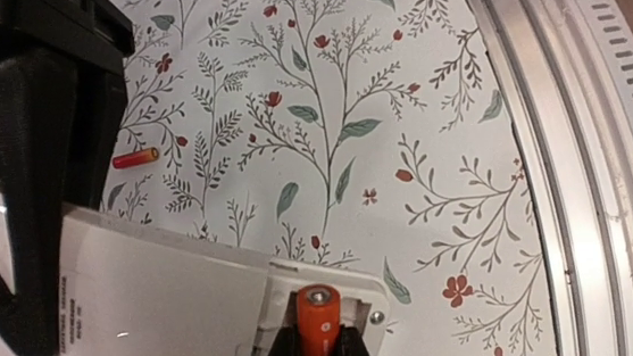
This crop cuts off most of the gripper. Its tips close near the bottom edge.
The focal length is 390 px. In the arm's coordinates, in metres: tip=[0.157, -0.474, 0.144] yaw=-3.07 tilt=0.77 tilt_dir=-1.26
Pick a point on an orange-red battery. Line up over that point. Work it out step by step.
Orange-red battery: at (316, 322)
Where the gripper would land: (318, 346)
Offset right in the picture ≈ 0.004 m
Offset up in the picture ≈ 0.009 m
Picture right, in the arm's axes = (cos(yaw), sin(yaw)) = (cos(-3.07), sin(-3.07)) = (-0.997, -0.072)
Picture up, in the arm's axes = (-sin(yaw), cos(yaw)) = (0.072, -0.997)
Move = offset right × picture right + offset up × picture up = 0.004 × (-0.997, -0.072) + 0.009 × (0.072, -0.997) = (-0.003, -0.009) m
Goal = tip + move = (0.157, -0.474) + (-0.003, -0.009) = (0.154, -0.483) m
Length of the move = √((-0.003)² + (-0.009)²) = 0.009 m
Lined up to begin with (within 0.02 m)? 0.009 < 0.02, so yes
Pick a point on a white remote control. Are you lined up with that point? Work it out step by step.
White remote control: at (150, 322)
Where the gripper would land: (318, 346)
Offset right in the picture ≈ -0.039 m
Offset up in the picture ≈ 0.006 m
Picture right, in the arm's axes = (cos(yaw), sin(yaw)) = (cos(-3.07), sin(-3.07)) = (-0.997, -0.072)
Picture up, in the arm's axes = (-sin(yaw), cos(yaw)) = (0.072, -0.997)
Move = offset right × picture right + offset up × picture up = -0.039 × (-0.997, -0.072) + 0.006 × (0.072, -0.997) = (0.039, -0.003) m
Goal = tip + move = (0.157, -0.474) + (0.039, -0.003) = (0.196, -0.477) m
Length of the move = √(0.039² + (-0.003)²) = 0.039 m
Lined up (within 0.02 m)? 0.039 ≥ 0.02, so no
